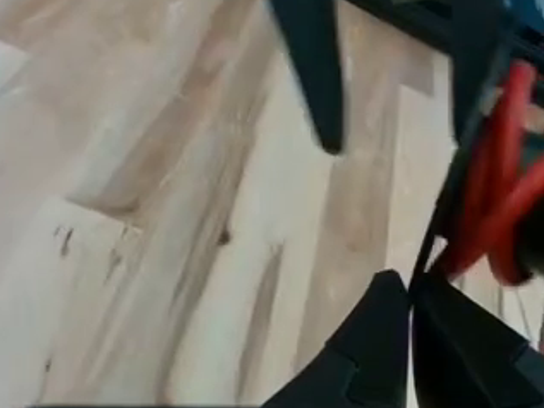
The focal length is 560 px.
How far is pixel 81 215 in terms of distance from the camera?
271mm

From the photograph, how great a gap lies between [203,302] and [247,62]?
18.6 centimetres

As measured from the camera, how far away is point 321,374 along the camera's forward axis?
0.212ft

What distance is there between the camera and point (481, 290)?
0.339 meters

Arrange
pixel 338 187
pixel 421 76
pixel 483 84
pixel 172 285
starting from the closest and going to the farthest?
pixel 483 84 < pixel 172 285 < pixel 338 187 < pixel 421 76

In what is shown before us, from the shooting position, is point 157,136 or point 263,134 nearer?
point 157,136

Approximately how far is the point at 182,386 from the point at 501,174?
0.182 meters

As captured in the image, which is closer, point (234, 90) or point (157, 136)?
point (157, 136)

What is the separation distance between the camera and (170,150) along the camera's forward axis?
0.314m

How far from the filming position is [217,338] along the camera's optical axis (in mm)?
258

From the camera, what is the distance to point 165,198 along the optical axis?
29.4 cm

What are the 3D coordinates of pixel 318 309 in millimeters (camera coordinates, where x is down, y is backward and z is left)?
(55, -287, -25)

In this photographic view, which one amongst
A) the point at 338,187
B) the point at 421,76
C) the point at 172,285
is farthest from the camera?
the point at 421,76

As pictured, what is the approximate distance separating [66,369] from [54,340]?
1.3 cm

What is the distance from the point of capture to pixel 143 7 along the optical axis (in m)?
0.376

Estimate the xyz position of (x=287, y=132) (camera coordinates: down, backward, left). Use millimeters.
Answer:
(-45, -357, -11)

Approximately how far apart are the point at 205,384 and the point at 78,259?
0.079 meters

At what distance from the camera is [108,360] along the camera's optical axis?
0.237m

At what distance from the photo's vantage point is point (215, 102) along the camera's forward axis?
0.349m

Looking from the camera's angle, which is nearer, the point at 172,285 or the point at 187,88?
the point at 172,285

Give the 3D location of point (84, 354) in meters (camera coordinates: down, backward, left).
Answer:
(0.060, -0.234, 0.074)

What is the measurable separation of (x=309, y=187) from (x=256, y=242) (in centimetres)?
5.8

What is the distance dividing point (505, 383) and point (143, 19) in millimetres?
356
